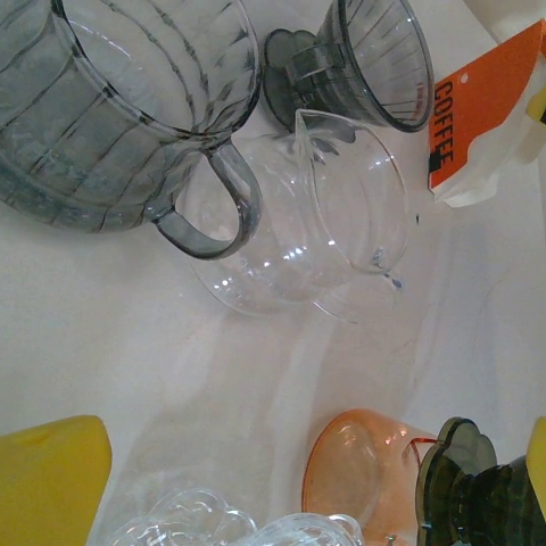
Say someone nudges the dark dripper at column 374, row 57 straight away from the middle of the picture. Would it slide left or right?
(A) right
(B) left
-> A
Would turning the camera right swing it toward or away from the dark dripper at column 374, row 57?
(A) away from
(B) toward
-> B
